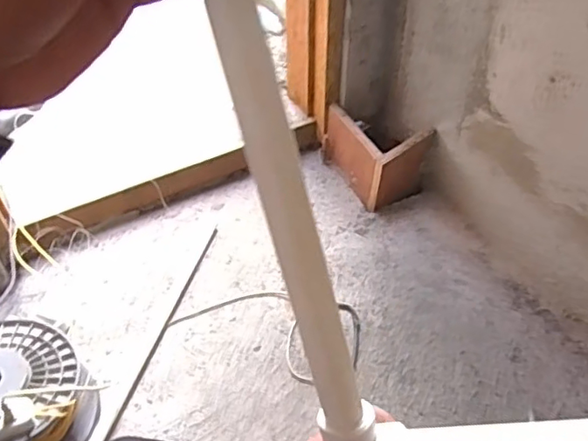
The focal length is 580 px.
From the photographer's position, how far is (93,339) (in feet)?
3.62

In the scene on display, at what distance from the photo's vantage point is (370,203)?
4.425 ft

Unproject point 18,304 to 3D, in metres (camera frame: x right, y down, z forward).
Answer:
(-0.553, 0.169, 1.160)

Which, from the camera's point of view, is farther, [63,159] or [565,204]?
[63,159]

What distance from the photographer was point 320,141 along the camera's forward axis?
1460 millimetres

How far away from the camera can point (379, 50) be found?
53.39 inches

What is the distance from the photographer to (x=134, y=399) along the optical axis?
3.314 feet

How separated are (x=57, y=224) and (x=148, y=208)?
0.20 metres

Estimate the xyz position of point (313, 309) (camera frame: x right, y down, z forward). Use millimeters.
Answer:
(9, 40, 257)

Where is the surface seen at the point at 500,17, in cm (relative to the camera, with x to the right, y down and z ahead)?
(36.8, -36.3, 104.5)

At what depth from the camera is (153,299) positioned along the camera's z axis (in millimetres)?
1170

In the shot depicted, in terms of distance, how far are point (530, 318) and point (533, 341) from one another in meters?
0.06

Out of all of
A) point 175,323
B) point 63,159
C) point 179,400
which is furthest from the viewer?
point 63,159

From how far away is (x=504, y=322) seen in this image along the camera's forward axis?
1.12 metres

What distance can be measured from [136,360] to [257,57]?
0.95m

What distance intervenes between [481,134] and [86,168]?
1.05 meters

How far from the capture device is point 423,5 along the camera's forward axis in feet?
4.01

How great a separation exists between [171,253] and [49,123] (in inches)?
21.87

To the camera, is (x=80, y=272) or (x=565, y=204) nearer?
(x=565, y=204)

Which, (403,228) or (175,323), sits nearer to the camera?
(175,323)

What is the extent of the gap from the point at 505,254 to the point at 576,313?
184 millimetres

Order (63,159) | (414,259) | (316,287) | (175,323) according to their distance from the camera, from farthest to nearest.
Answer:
(63,159), (414,259), (175,323), (316,287)

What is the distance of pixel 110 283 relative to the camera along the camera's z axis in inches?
47.33
